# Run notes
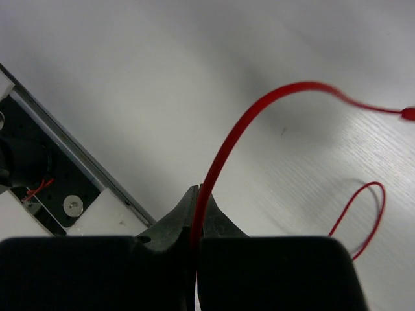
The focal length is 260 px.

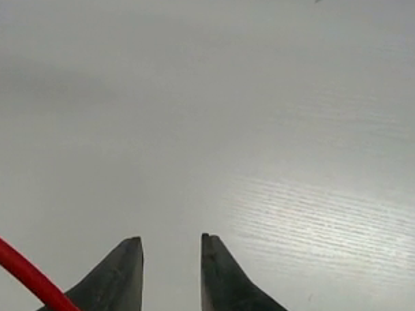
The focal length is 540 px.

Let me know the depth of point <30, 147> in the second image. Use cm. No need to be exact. 44 cm or so.
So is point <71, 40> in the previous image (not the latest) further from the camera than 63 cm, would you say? No
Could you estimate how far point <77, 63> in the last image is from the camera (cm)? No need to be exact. Close to 47 cm.
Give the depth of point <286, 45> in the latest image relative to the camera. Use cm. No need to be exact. Around 47 cm.
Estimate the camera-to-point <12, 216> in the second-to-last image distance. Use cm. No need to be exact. Approximately 36 cm.
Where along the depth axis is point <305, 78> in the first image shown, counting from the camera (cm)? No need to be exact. 29 cm.
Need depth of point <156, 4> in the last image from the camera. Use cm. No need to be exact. Close to 49 cm.
